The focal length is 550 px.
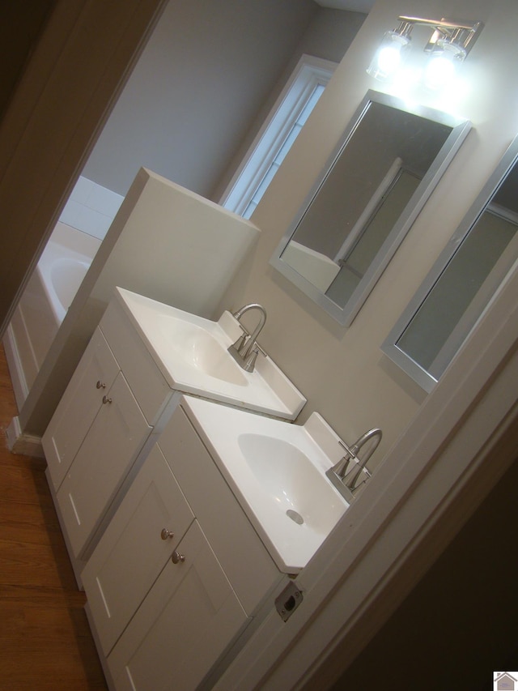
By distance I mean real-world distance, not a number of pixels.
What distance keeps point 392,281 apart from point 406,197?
27 cm

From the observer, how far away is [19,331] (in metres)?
2.75

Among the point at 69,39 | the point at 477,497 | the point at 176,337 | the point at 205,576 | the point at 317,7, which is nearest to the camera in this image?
the point at 69,39

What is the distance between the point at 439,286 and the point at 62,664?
151 centimetres

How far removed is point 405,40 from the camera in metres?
1.79

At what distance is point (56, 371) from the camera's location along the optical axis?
2.22 m

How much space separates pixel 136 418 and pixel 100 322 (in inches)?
20.4

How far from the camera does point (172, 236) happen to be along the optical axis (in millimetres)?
2127

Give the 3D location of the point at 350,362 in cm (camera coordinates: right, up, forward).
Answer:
(29, -5, 175)

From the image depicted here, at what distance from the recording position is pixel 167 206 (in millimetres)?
2057

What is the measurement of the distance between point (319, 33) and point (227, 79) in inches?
25.6

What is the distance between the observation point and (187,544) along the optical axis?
4.50 feet

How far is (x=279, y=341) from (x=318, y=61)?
224cm

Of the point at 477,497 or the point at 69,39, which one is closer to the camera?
the point at 69,39

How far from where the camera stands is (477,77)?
1597 millimetres

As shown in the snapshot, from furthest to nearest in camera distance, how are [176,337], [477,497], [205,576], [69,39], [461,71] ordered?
1. [176,337]
2. [461,71]
3. [205,576]
4. [477,497]
5. [69,39]

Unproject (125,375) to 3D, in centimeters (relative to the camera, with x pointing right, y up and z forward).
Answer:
(-44, -10, 182)

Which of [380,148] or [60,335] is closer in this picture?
[380,148]

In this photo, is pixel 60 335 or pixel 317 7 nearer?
pixel 60 335

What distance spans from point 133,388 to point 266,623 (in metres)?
0.93

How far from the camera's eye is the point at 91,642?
170cm

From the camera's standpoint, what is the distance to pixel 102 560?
167 centimetres

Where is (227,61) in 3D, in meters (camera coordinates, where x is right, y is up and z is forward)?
(-0.20, 1.85, 3.60)
